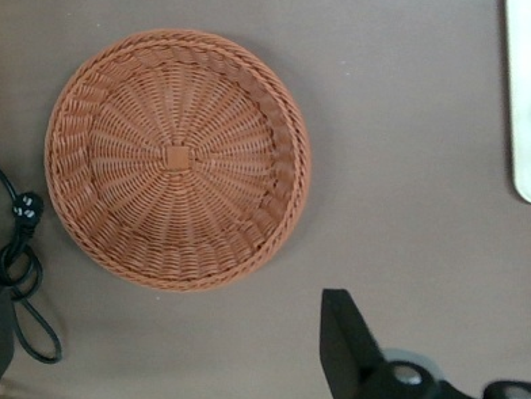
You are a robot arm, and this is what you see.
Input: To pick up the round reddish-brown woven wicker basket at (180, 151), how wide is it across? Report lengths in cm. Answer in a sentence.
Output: The round reddish-brown woven wicker basket at (180, 151) measures 28.9cm across.
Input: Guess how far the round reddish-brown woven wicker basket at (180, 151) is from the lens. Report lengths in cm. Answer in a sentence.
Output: In this image, the depth of the round reddish-brown woven wicker basket at (180, 151) is roughly 60.9cm.
